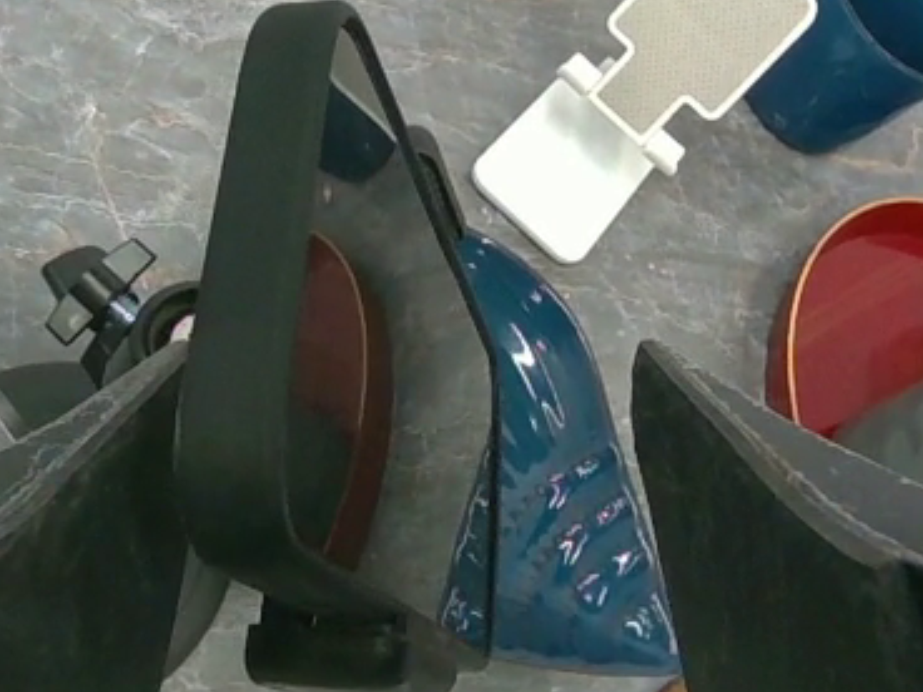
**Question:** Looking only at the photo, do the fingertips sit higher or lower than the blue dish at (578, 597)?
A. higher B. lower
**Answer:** A. higher

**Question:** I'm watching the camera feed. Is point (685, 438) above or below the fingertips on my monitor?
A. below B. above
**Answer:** A. below

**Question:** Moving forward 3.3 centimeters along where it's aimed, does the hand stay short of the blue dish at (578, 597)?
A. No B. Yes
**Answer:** B. Yes

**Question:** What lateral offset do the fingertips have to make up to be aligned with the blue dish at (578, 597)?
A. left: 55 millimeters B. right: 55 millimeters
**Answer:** B. right: 55 millimeters

